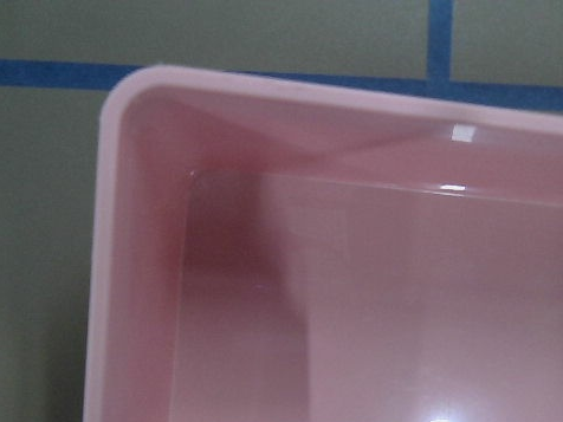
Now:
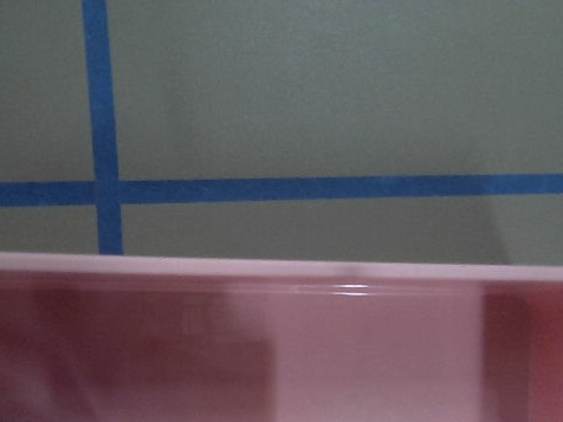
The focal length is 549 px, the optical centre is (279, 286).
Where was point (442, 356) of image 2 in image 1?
out of view
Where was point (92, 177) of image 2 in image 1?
[425, 76]
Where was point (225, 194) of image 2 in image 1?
[552, 102]
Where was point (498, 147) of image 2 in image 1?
out of view
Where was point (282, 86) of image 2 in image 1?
out of view
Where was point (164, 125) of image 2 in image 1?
[500, 26]
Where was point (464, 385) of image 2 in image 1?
out of view
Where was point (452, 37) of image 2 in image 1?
out of view
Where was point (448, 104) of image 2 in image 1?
out of view
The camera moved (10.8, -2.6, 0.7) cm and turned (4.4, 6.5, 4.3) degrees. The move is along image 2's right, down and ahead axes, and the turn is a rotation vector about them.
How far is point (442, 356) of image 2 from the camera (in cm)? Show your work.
In image 1: out of view, so can't triangulate
Estimated depth ≈ 26.3 cm
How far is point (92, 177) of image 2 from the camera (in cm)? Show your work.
In image 1: (425, 76)
Lens distortion: small
Without the rotation = (425, 76) rotated by (-4.4, -6.5, -4.3) degrees = (343, 119)
Parallax in x = 343 - 92 = 251 px
Pixels from centre = 343 - 279 = 64 px
Depth = (focal length × move right - pixels from centre × move ahead) / parallax = (549 × 10.8 - 64 × 0.7) / 251 = (5929.2 - 44.8) / 251 = 5884.4 / 251 = 23.4 cm
